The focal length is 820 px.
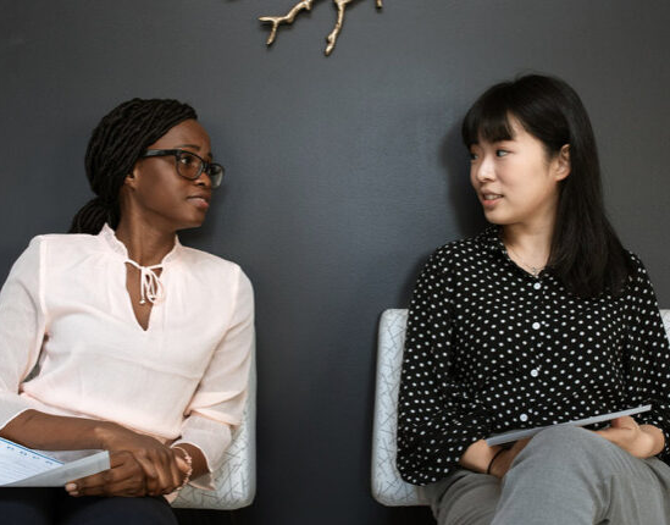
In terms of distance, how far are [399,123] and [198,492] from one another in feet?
3.32

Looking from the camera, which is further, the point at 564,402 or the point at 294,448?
the point at 294,448

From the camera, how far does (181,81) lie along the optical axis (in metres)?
2.07

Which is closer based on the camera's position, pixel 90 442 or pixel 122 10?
pixel 90 442

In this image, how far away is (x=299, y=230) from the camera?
6.76ft

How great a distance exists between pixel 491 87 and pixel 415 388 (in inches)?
30.7

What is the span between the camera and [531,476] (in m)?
1.29

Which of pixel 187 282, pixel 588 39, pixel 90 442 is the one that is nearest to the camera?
pixel 90 442

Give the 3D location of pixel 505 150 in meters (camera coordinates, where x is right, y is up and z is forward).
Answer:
(0.38, 0.25, 1.83)

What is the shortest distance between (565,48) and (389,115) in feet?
1.57

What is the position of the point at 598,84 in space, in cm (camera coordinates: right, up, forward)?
(67, 45, 210)

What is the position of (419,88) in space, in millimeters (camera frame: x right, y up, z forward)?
(212, 438, 2074)

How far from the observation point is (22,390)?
1656 mm

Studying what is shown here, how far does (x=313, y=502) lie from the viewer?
205cm

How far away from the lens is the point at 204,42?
2078 millimetres

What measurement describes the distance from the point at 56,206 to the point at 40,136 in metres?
0.19

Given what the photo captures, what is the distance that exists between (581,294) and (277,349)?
2.43ft

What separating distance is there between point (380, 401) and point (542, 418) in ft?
1.18

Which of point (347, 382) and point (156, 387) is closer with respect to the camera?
point (156, 387)

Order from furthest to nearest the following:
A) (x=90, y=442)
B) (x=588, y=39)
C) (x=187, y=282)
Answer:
(x=588, y=39), (x=187, y=282), (x=90, y=442)

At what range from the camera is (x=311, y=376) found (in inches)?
80.9

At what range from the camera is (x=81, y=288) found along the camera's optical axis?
168cm

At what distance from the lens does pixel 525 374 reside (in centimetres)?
175
